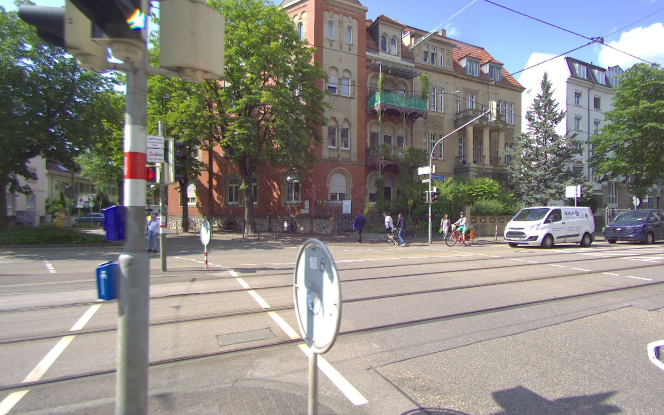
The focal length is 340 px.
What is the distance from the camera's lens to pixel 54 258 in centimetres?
1199

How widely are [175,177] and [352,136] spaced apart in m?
18.8

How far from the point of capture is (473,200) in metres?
24.3

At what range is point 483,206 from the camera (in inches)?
947

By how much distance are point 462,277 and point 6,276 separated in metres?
10.1

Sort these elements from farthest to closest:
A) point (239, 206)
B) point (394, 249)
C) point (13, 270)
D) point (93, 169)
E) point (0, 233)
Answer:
point (93, 169) → point (239, 206) → point (0, 233) → point (394, 249) → point (13, 270)

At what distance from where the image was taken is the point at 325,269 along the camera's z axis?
862cm

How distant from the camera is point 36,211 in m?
35.4

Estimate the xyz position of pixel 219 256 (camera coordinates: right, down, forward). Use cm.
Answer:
(-402, 156, 1187)

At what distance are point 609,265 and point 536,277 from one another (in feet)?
11.5

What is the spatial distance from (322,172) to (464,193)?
10172 millimetres

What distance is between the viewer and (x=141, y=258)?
37.7 ft

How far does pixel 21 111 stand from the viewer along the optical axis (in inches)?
575

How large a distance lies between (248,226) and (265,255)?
40.5 feet

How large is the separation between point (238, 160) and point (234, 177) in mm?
5813

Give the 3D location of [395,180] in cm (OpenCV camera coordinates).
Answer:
(511, -239, 2838)

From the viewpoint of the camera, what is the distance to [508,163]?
28427mm

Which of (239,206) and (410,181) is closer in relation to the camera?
(410,181)

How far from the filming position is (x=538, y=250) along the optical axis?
1326 centimetres

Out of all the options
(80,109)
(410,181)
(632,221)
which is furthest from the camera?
(410,181)

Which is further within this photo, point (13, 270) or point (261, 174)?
point (261, 174)

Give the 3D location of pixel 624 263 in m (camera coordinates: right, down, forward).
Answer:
(8.40, 1.49, 9.87)

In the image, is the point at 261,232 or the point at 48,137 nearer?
the point at 48,137
